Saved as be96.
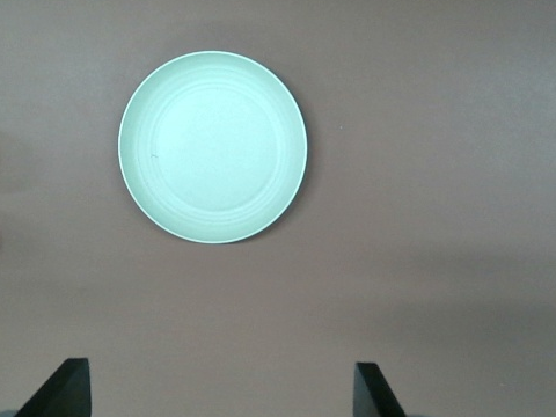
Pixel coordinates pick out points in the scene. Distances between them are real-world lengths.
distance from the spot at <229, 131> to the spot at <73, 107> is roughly 20 cm
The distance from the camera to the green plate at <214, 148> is 54 cm.
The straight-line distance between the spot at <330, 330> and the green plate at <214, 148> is 27 cm.
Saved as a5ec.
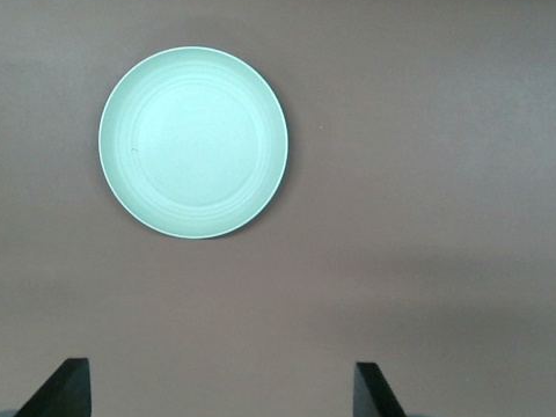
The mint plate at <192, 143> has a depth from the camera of 54 cm.
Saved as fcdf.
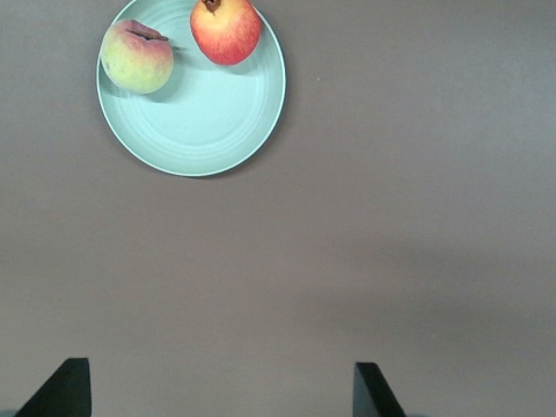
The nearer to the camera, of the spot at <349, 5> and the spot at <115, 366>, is the spot at <349, 5>.
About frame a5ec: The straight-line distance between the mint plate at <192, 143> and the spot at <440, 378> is 43 cm.
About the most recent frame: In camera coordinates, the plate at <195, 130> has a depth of 56 cm.
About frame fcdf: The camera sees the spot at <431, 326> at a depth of 62 cm.
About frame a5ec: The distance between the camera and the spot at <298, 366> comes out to 58 cm.
